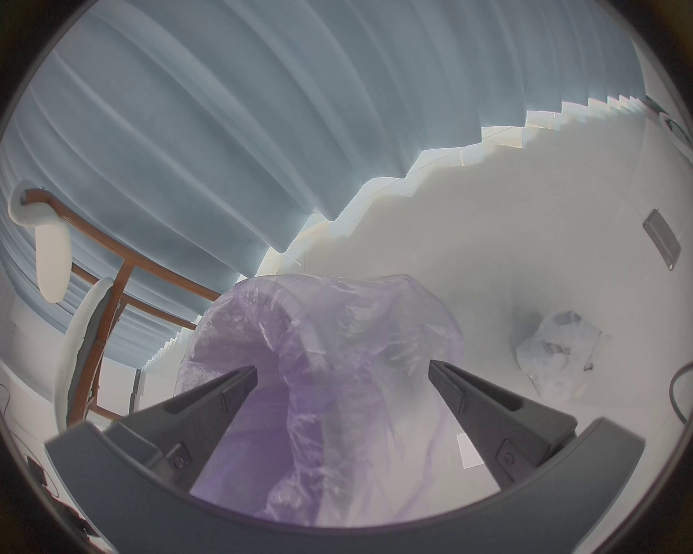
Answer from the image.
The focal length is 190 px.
Prompt: How far into the scene is the spot at pixel 471,202, counting from the camera in meters? Roughly is fine. Tell me briefly.
Response: 0.34 m from the camera.

Prompt: What's the range from the camera to the spot at pixel 235,263 in meters? Roughly is fine. Tell me briefly.
Response: Roughly 0.57 m.

Prompt: how far the spot at pixel 491,214 from the spot at pixel 471,202
Report lengths in meters. Roughly is fine. Tell me briefly.
Response: Just about 0.06 m.

